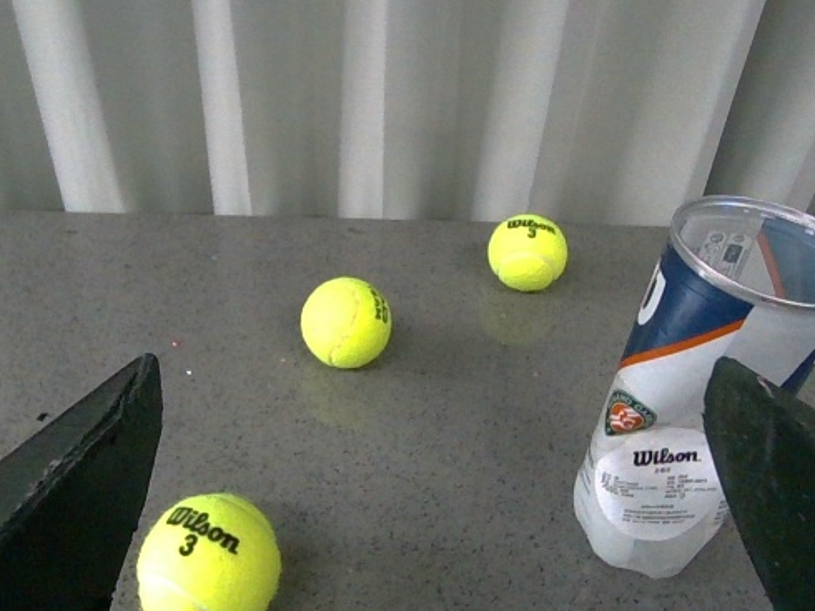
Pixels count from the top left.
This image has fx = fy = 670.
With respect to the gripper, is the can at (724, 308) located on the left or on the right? right
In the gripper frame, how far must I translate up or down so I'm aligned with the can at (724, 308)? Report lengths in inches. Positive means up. -3.1
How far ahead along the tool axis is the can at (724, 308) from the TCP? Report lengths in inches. 5.0
